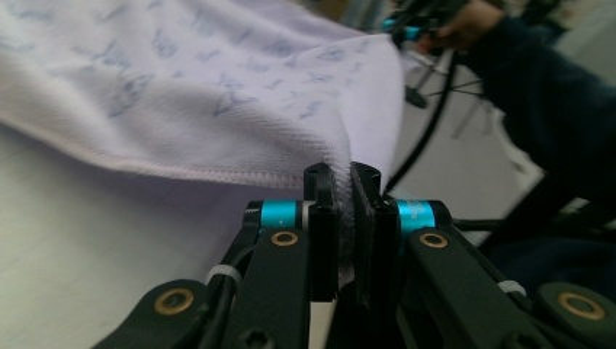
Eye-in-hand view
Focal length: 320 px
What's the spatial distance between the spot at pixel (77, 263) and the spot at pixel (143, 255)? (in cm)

Roughly 2.6 cm

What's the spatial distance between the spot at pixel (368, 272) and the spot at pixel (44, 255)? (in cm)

Roughly 14.1 cm

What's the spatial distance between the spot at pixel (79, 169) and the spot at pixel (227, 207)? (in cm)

Roughly 8.2 cm

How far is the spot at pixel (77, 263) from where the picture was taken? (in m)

Roughly 0.138 m

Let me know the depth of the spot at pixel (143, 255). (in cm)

Roughly 15.3 cm

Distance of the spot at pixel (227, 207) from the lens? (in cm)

Roughly 19.4 cm

